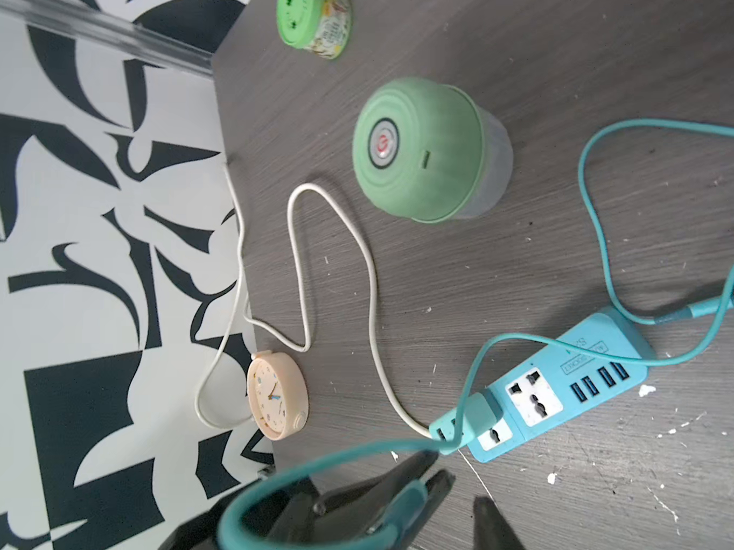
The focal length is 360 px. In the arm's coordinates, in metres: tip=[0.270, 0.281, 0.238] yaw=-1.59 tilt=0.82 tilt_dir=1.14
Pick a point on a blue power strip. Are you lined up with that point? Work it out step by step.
Blue power strip: pixel (561, 381)
Going straight down, the gripper lands at: (621, 356)
Error right in the picture ≈ -0.036 m
Error up in the picture ≈ -0.025 m
Picture right, in the arm's axes = (cos(yaw), sin(yaw)) = (cos(-1.59), sin(-1.59)) = (-0.019, -1.000)
Picture up, in the arm's axes = (-sin(yaw), cos(yaw)) = (1.000, -0.019)
Move = error right × picture right + error up × picture up = -0.036 × (-0.019, -1.000) + (-0.025) × (1.000, -0.019) = (-0.024, 0.036) m
Goal = tip + move = (0.270, 0.281) + (-0.024, 0.036) = (0.246, 0.317) m
Length of the move = √((-0.024)² + 0.036²) = 0.043 m
Lined up (within 0.02 m)? 0.043 ≥ 0.02, so no
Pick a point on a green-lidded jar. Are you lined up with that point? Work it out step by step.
Green-lidded jar: pixel (314, 7)
Going straight down, the gripper lands at: (621, 356)
Error right in the picture ≈ -0.285 m
Error up in the picture ≈ 0.279 m
Picture right, in the arm's axes = (cos(yaw), sin(yaw)) = (cos(-1.59), sin(-1.59)) = (-0.019, -1.000)
Picture up, in the arm's axes = (-sin(yaw), cos(yaw)) = (1.000, -0.019)
Move = error right × picture right + error up × picture up = -0.285 × (-0.019, -1.000) + 0.279 × (1.000, -0.019) = (0.284, 0.280) m
Goal = tip + move = (0.270, 0.281) + (0.284, 0.280) = (0.554, 0.561) m
Length of the move = √(0.284² + 0.280²) = 0.399 m
Lined up (within 0.02 m)? 0.399 ≥ 0.02, so no
